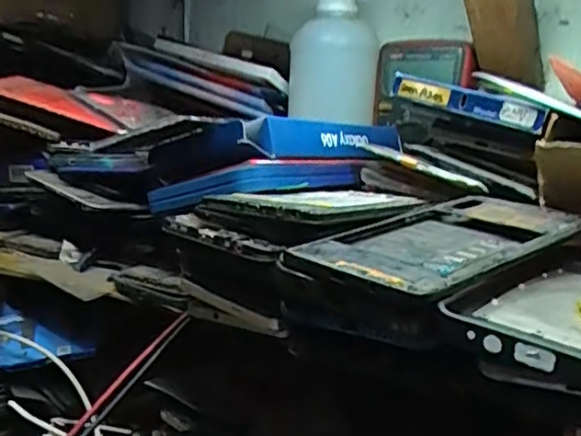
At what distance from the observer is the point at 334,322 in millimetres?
263

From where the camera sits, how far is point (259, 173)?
1.195 feet

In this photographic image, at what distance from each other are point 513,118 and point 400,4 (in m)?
0.26

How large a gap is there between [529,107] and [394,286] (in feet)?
0.60

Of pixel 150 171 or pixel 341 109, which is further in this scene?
pixel 341 109

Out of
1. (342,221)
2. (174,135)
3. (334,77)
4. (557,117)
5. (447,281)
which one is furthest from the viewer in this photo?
(334,77)

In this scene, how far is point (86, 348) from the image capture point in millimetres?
457

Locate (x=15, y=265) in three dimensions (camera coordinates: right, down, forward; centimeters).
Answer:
(-22.4, 3.9, 50.3)

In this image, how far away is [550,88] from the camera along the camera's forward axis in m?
0.52

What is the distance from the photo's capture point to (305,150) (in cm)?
41.1

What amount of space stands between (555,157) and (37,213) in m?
0.40

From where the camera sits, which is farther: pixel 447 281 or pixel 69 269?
pixel 69 269

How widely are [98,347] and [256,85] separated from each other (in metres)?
0.30

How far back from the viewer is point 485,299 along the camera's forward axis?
258 millimetres

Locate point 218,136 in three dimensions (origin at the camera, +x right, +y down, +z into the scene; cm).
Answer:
(-4.4, -5.0, 38.4)

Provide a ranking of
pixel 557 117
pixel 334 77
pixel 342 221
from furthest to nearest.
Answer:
1. pixel 334 77
2. pixel 557 117
3. pixel 342 221

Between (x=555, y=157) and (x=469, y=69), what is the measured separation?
0.23 meters

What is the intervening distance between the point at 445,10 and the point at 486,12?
99 millimetres

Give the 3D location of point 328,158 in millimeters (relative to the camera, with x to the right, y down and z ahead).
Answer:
(26, -40, 425)

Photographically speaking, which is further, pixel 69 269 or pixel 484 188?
pixel 69 269

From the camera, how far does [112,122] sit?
591mm

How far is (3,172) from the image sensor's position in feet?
1.99

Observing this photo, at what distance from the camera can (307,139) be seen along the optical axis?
41.4 cm
